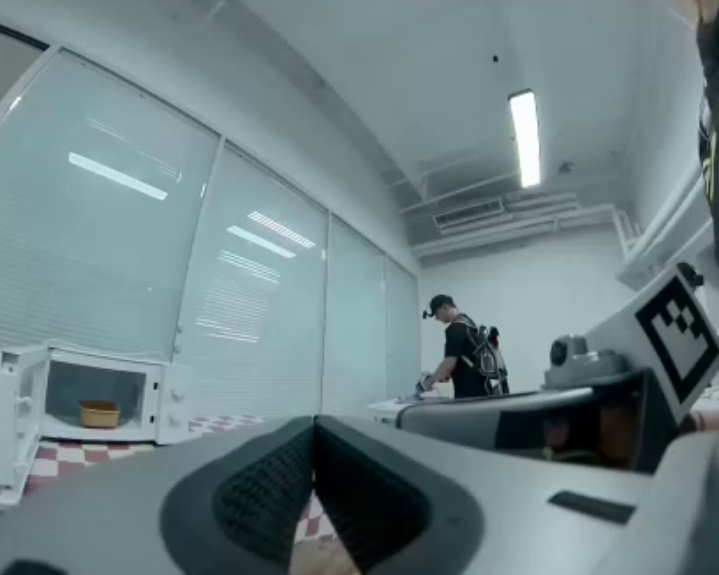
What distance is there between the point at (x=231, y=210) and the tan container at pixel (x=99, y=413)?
approximately 4.0 ft

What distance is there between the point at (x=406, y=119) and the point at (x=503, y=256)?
approximately 7.4 ft

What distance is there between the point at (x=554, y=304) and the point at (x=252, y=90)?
approximately 13.0 ft

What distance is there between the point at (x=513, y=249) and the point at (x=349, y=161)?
approximately 8.3 ft

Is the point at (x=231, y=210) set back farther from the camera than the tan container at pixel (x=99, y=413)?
yes

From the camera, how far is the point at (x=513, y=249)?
approximately 11.6 ft

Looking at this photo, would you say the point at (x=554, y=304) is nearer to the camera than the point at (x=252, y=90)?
no

